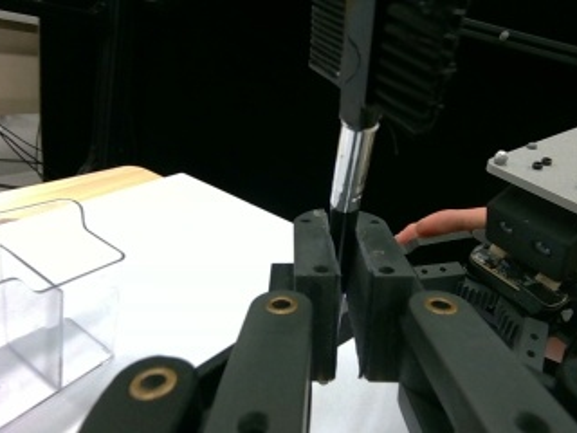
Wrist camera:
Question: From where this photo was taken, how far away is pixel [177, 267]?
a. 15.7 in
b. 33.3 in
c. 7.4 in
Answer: a. 15.7 in

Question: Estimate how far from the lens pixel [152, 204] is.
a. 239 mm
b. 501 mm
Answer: b. 501 mm

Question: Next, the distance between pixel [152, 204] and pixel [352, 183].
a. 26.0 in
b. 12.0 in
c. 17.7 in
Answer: c. 17.7 in

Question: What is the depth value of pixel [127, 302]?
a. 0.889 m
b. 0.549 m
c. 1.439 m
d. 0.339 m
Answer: d. 0.339 m

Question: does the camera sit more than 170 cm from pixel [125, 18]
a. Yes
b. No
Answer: b. No

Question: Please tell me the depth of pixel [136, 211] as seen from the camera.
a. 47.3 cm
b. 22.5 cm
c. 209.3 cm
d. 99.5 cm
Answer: a. 47.3 cm

